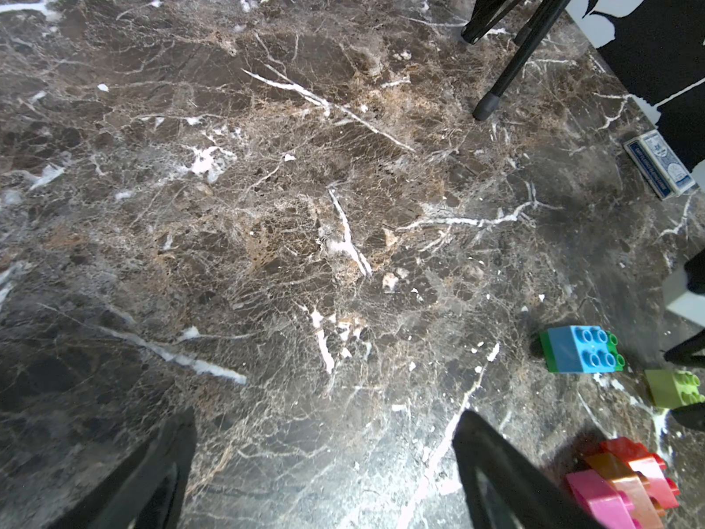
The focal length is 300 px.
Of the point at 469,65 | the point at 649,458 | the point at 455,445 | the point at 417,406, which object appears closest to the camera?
the point at 455,445

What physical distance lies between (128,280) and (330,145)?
0.18 metres

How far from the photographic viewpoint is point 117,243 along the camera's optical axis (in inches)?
6.43

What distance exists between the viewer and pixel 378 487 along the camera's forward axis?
0.19 metres

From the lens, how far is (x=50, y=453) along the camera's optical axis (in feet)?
0.41

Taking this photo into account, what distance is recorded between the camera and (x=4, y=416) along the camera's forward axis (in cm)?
12.3

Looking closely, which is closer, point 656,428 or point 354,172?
point 354,172

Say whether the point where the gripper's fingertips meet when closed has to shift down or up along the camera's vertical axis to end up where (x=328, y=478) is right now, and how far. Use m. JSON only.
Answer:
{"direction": "down", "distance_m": 0.069}

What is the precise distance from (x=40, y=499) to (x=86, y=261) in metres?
0.11

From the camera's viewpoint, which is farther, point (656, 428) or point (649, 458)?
point (656, 428)

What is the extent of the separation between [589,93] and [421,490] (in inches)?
22.98

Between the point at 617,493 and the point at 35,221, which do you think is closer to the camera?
the point at 35,221

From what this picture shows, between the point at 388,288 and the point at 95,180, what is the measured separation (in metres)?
0.21

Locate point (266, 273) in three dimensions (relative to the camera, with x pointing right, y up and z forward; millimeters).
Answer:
(-59, -6, 197)

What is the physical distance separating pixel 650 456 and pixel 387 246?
233 millimetres

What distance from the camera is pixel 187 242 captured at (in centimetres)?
18.1

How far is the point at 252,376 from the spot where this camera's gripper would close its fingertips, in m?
0.09

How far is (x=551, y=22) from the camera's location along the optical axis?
28.5cm

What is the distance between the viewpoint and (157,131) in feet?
0.64

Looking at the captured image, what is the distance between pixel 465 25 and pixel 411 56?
137 mm

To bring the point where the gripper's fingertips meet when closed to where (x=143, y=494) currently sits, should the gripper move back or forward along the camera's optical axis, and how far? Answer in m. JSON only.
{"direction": "back", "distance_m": 0.030}

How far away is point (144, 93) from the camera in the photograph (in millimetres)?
198

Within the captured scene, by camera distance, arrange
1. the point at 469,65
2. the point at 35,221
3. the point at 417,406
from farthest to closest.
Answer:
the point at 469,65
the point at 417,406
the point at 35,221

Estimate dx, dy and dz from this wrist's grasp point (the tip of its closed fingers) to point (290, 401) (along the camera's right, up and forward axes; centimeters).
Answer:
(-2.8, -3.0, 8.4)

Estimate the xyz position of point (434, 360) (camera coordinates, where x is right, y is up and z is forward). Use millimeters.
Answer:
(59, -67, 232)

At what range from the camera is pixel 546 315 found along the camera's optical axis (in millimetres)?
297

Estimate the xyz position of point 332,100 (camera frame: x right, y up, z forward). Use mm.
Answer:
(-20, 143, 272)
